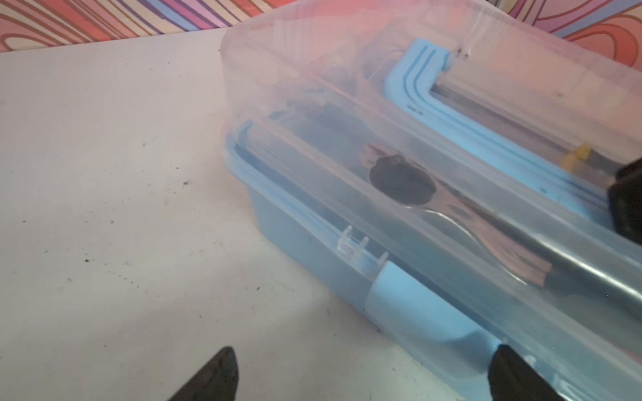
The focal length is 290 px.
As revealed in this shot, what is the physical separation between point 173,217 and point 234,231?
0.144 ft

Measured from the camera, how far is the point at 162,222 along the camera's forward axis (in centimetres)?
22.1

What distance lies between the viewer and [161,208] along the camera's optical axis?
22.8 cm

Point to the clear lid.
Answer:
[349, 54]

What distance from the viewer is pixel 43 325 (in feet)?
0.60

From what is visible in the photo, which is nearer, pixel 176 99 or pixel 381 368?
pixel 381 368

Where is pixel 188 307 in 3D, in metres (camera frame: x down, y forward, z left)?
(0.059, 0.188, 0.077)

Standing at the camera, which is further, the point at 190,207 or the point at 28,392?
the point at 190,207

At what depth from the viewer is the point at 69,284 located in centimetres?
19.7

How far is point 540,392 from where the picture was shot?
0.07 m

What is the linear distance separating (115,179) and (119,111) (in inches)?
3.03

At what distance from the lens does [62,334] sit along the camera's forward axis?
18.1cm

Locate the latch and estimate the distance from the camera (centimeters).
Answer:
(416,308), 9.8 centimeters

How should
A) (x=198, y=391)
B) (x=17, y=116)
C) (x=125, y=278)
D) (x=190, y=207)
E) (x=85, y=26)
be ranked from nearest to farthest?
(x=198, y=391) < (x=125, y=278) < (x=190, y=207) < (x=17, y=116) < (x=85, y=26)

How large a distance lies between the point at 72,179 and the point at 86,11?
0.23 metres

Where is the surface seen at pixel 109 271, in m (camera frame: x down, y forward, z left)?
(0.040, 0.201, 0.127)

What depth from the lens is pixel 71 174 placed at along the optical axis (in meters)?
0.24

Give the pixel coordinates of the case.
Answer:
(294, 236)

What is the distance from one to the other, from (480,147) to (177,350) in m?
0.18

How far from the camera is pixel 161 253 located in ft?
0.68
